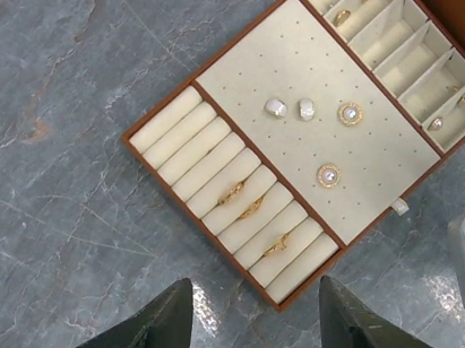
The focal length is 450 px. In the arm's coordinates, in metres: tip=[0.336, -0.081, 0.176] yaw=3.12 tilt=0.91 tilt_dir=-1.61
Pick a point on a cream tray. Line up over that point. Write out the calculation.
Cream tray: pixel (350, 40)
Going straight down, the gripper lands at: (254, 269)
Error right in the image ≈ 0.067 m
Error up in the image ≈ 0.156 m
Image right, in the arm's axes = (cos(yaw), sin(yaw)) = (cos(3.12), sin(3.12)) = (-1.000, 0.022)
Image up, in the arm's axes = (-sin(yaw), cos(yaw)) = (-0.022, -1.000)
Move = error right × image right + error up × image up = 0.067 × (-1.000, 0.022) + 0.156 × (-0.022, -1.000) = (-0.070, -0.155) m
Goal = tip + move = (0.336, -0.081) + (-0.070, -0.155) = (0.266, -0.236) m
Length of the move = √((-0.070)² + (-0.155)²) = 0.170 m
Already lined up (within 0.02 m)? 0.170 ≥ 0.02, so no
